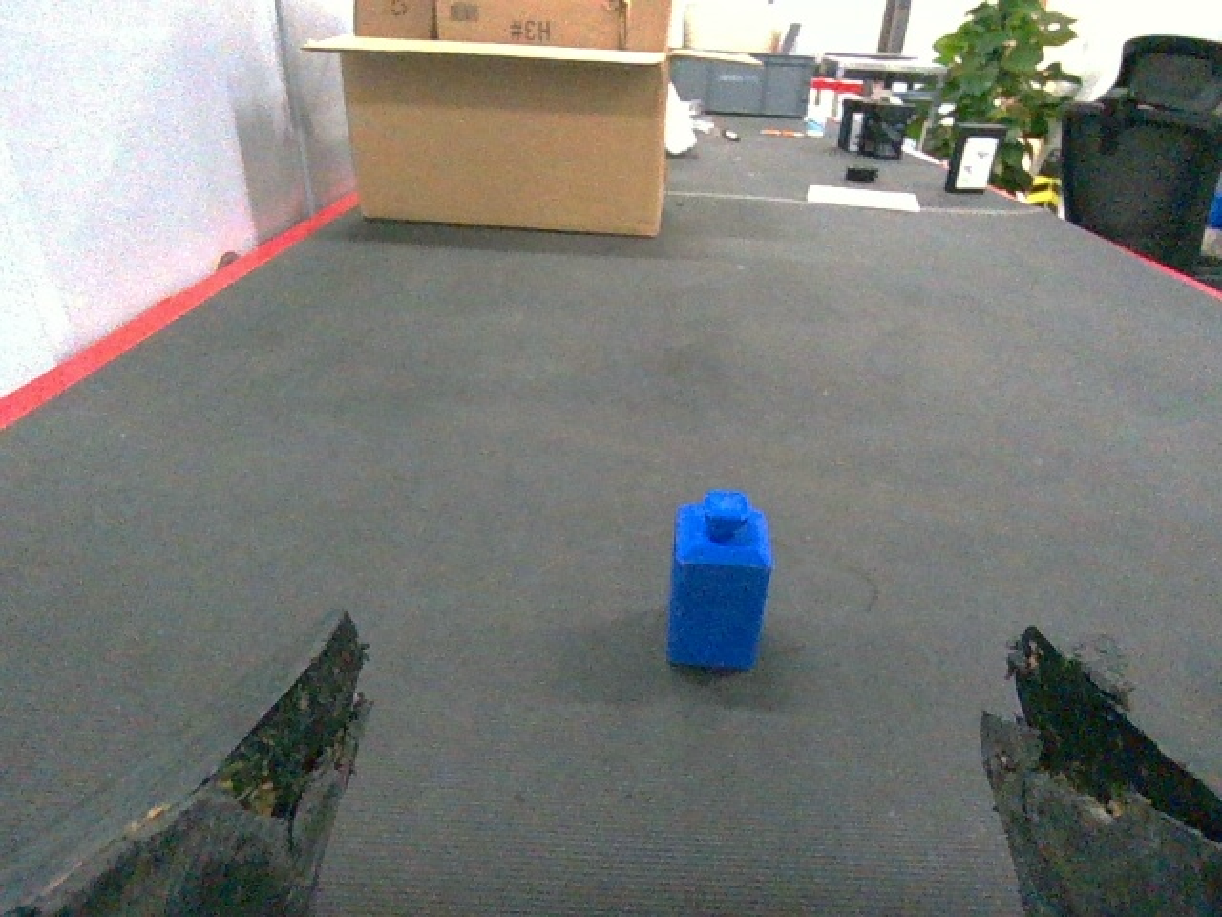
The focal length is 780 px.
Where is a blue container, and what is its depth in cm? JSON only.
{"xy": [722, 553], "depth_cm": 36.8}
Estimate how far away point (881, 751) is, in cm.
36.3
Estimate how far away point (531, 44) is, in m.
1.062
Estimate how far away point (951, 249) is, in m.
1.205
